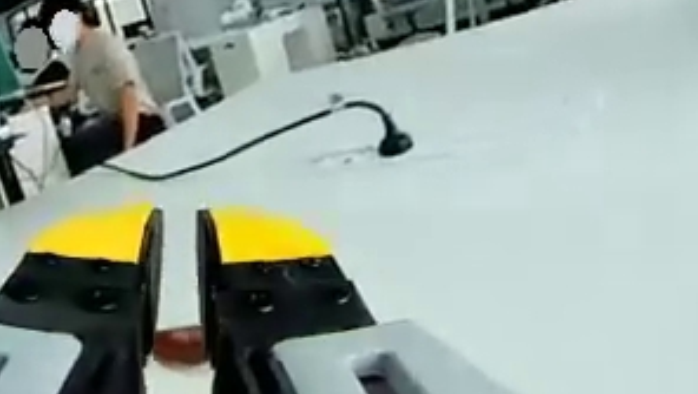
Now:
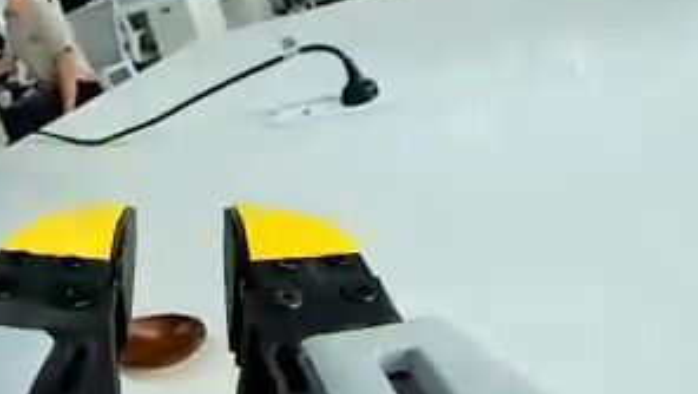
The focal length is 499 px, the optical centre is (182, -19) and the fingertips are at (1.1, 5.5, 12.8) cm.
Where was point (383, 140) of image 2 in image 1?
[414, 188]
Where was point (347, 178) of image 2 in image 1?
[374, 221]
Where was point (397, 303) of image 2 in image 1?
[371, 305]
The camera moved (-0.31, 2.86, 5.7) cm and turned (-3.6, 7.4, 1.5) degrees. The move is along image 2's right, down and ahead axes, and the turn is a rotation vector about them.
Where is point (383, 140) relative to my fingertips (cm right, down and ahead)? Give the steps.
Match in image 1: (414, 188)
Lens distortion: too large to triangulate
Estimated depth ≈ 33.9 cm
Right of the camera ≈ 15.1 cm
Down from the camera ≈ 11.9 cm
From the fingertips = (right, down, depth) - fingertips = (15.1, 11.9, 33.9) - (1.1, 5.5, 12.8) = (14.0, 6.4, 21.1) cm
Between the fingers? no
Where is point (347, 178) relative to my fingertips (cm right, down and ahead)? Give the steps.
Match in image 1: (374, 221)
Lens distortion: too large to triangulate
Estimated depth ≈ 30.5 cm
Right of the camera ≈ 11.2 cm
Down from the camera ≈ 13.2 cm
From the fingertips = (right, down, depth) - fingertips = (11.2, 13.2, 30.5) - (1.1, 5.5, 12.8) = (10.1, 7.7, 17.7) cm
Between the fingers? no
